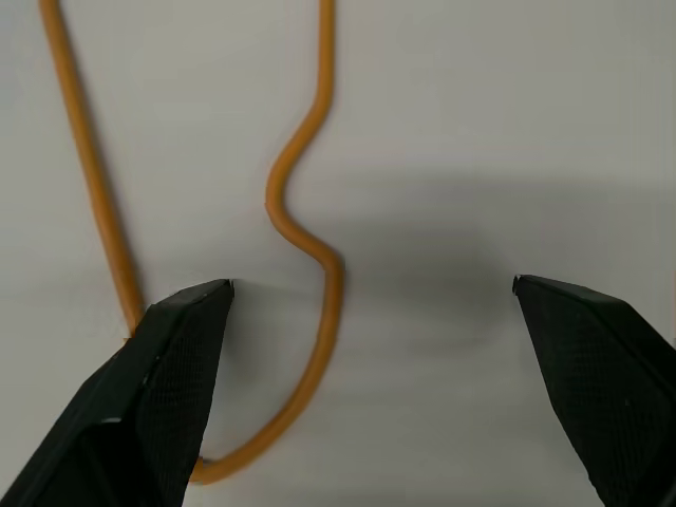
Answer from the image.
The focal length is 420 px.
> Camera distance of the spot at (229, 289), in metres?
0.098 metres
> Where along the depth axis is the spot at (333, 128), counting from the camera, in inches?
4.1 inches
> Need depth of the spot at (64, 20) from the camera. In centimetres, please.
10.6 centimetres
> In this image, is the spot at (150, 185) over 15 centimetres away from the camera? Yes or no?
No
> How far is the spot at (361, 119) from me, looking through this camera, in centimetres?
10.5 centimetres
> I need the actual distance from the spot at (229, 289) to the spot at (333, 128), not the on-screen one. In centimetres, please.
4.7 centimetres
